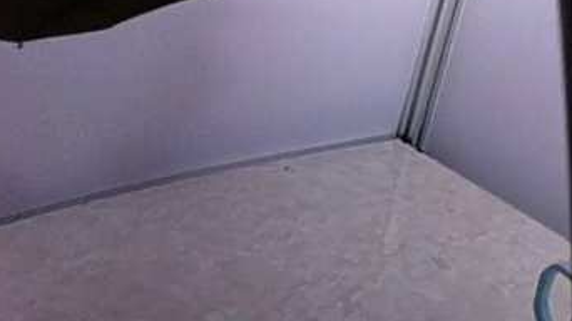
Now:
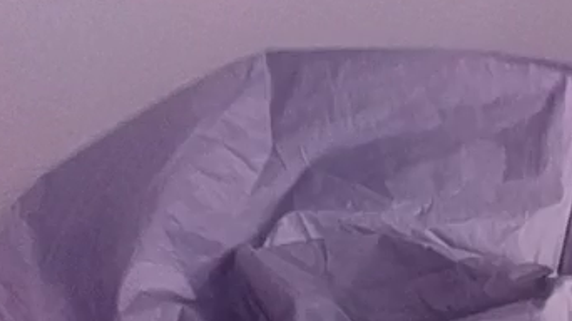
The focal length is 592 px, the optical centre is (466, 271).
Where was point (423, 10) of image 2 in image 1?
out of view
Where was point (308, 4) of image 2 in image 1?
out of view
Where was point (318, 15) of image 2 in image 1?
out of view
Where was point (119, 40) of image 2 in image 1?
out of view
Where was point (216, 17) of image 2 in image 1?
out of view
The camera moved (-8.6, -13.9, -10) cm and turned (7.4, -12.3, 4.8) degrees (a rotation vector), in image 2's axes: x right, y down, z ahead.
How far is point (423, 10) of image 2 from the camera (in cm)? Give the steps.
Match in image 1: out of view, so can't triangulate
Depth ~ 56.3 cm
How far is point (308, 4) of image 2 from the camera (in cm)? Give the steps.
Match in image 1: out of view, so can't triangulate
Depth ~ 47.9 cm
